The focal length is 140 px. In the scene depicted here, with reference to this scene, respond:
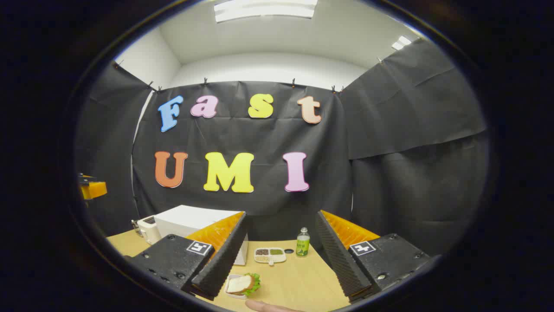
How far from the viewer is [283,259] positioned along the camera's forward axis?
50.6cm

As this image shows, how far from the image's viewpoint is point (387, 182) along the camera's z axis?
22.70 inches

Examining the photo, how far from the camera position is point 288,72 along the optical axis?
1.160 meters

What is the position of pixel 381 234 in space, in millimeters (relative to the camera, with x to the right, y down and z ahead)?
(600, 498, 512)

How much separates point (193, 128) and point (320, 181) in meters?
1.014

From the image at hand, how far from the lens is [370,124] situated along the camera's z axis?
72.5 cm

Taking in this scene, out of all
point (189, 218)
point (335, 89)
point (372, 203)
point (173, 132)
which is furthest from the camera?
point (335, 89)

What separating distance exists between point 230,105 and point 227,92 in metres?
0.162

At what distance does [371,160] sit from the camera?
71.0 cm

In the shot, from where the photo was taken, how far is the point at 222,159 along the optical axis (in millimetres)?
893

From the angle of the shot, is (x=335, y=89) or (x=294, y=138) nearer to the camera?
(x=294, y=138)

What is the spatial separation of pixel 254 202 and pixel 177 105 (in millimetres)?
1026

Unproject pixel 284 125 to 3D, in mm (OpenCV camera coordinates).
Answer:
(40, -269, 952)

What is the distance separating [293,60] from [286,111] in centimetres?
91.0

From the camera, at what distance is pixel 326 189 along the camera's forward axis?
87.9 cm

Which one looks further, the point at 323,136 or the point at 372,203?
the point at 323,136

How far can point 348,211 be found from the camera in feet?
2.723
